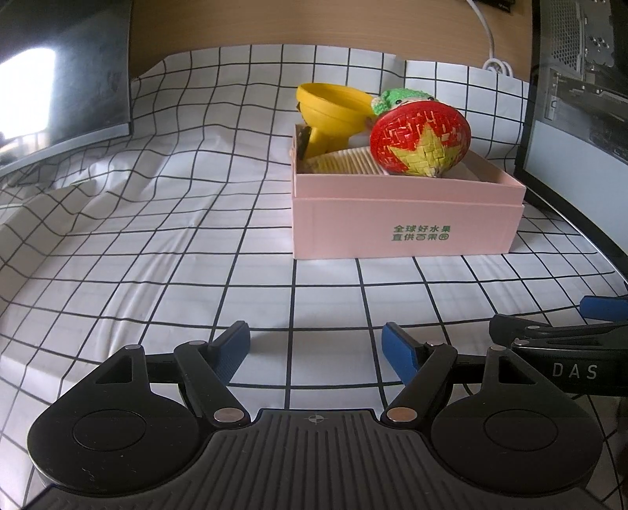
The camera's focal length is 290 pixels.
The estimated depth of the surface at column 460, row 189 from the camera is 195 millimetres.
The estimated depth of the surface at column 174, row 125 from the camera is 345 millimetres.
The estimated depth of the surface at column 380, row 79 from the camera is 345 millimetres.
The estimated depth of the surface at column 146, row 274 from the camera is 208 millimetres.
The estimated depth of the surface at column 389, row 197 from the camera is 198 millimetres.
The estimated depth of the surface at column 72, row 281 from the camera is 197 millimetres.
